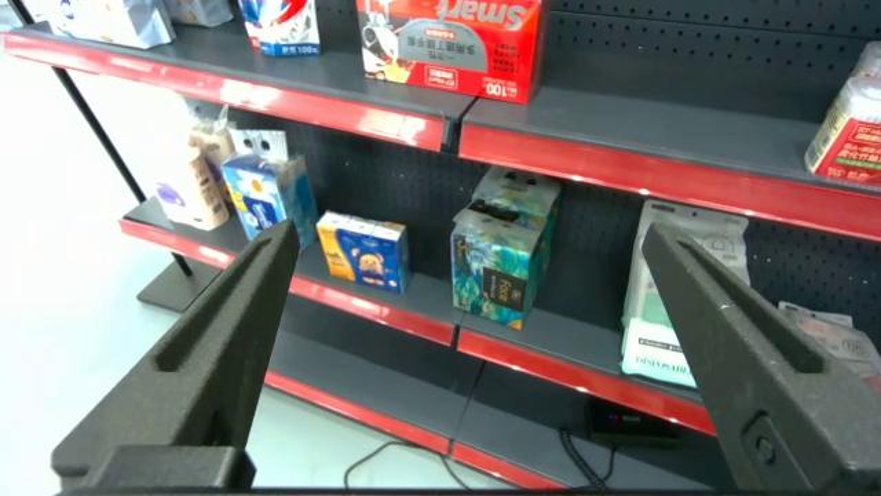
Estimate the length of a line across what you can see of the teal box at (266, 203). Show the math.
Actual span ≈ 15.1 cm
Edges: (238, 211), (312, 191)
Span in the image = sqrt((312 - 238)^2 + (211 - 191)^2) = 77 px
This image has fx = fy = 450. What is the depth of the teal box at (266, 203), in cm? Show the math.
Depth = focal length * actual span / span in the image = 450 * 15.1 / 77 = 88.2 cm
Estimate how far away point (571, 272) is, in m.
0.88
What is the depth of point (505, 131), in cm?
51.9
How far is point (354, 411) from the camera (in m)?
1.07
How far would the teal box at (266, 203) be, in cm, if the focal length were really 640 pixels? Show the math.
Depth = focal length * actual span / span in the image = 640 * 15.1 / 77 = 125.5 cm
